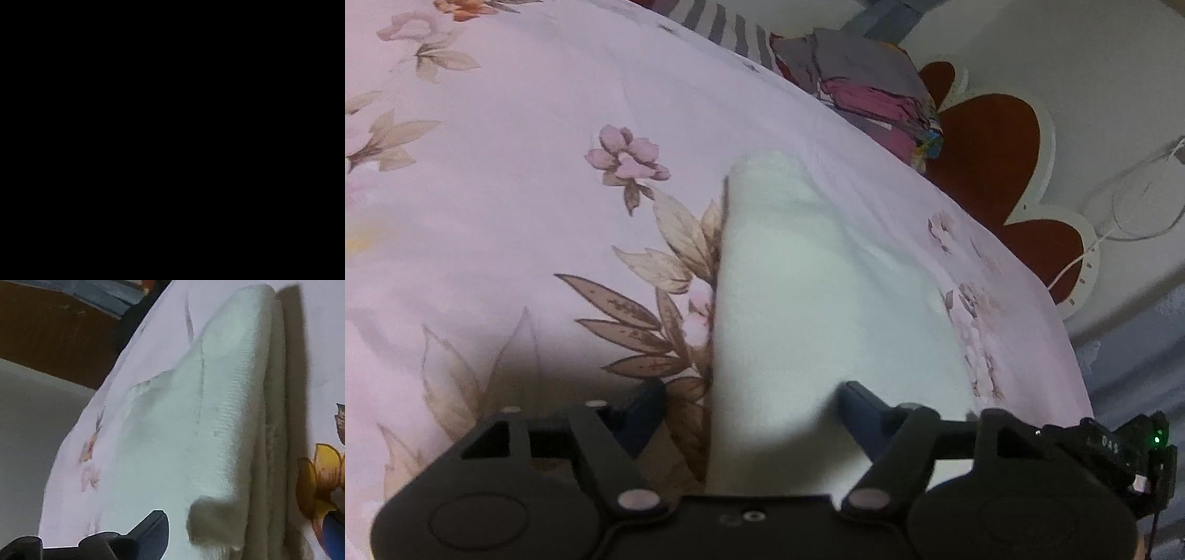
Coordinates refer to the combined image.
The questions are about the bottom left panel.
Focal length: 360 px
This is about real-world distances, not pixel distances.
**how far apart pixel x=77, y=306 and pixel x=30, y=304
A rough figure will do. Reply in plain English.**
The vector from pixel x=77, y=306 to pixel x=30, y=304 has a length of 0.3 m.

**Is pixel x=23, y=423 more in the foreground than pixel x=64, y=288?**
no

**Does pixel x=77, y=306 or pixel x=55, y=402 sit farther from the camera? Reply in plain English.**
Between pixel x=77, y=306 and pixel x=55, y=402, the more distant from the lens is pixel x=55, y=402.

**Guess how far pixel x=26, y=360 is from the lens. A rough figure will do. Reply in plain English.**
From where the picture was taken, pixel x=26, y=360 is about 2.7 m away.

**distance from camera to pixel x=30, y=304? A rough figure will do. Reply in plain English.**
Pixel x=30, y=304 has a depth from the camera of 2.2 m.

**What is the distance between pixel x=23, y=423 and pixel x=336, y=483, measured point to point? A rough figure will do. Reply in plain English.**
Pixel x=23, y=423 and pixel x=336, y=483 are 2.8 m apart.

